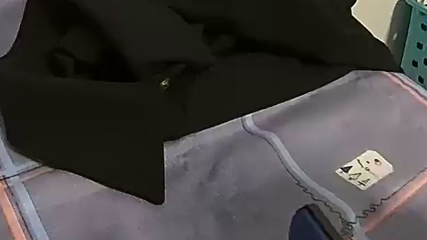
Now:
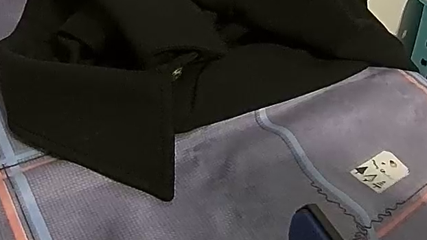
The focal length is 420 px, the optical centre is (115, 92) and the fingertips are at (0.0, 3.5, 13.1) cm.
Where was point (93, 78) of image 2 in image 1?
[85, 91]
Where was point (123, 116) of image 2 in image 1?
[116, 127]
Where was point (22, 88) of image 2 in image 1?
[19, 103]
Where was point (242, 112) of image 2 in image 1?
[229, 118]
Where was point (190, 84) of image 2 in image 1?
[181, 93]
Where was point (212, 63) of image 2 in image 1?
[201, 73]
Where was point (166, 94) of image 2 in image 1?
[157, 104]
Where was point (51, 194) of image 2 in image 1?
[50, 201]
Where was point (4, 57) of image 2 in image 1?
[1, 75]
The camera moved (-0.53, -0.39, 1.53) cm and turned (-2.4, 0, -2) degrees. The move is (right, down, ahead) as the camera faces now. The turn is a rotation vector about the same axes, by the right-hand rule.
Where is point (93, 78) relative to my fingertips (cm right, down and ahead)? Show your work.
Same point in image 1: (85, 91)
Lens distortion: small
Without the rotation = (85, 91) rotated by (2.4, 0, 2) degrees = (85, 72)
Shift in x = 85 − 93 = -8 px, too small to triangulate
Estimated depth ≈ 24.9 cm
Right of the camera = (x − centre x) × depth ÷ focal length = (93 − 115) × 24.9 ÷ 420 = -1.3 cm
Down from the camera = (y − centre y) × depth ÷ focal length = (78 − 92) × 24.9 ÷ 420 = -0.8 cm
From the fingertips = (right, down, depth) − fingertips = (-1.3, -0.8, 24.9) − (0.0, 3.5, 13.1) = (-1.3, -4.3, 11.8) cm
Would closing now pinch that exact spot? no
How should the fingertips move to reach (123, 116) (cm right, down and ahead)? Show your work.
Same point in image 1: (116, 127)
Lens distortion: small
Without the rotation = (116, 127) rotated by (2.4, 0, 2) degrees = (115, 109)
Shift in x = 115 − 123 = -8 px, too small to triangulate
Estimated depth ≈ 24.2 cm
Right of the camera = (x − centre x) × depth ÷ focal length = (123 − 115) × 24.2 ÷ 420 = 0.5 cm
Down from the camera = (y − centre y) × depth ÷ focal length = (116 − 92) × 24.2 ÷ 420 = 1.4 cm
From the fingertips = (right, down, depth) − fingertips = (0.5, 1.4, 24.2) − (0.0, 3.5, 13.1) = (0.5, -2.1, 11.1) cm
Would closing now pinch that exact spot? no
